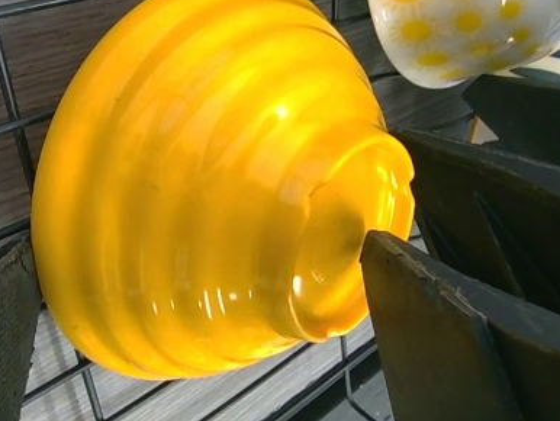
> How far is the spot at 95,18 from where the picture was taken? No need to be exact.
16 centimetres.
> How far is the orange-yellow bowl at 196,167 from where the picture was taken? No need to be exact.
12 centimetres.
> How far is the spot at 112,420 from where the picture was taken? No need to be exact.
21 centimetres.
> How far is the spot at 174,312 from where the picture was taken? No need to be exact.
13 centimetres.
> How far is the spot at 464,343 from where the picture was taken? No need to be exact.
10 centimetres.
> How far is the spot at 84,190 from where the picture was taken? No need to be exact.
12 centimetres.
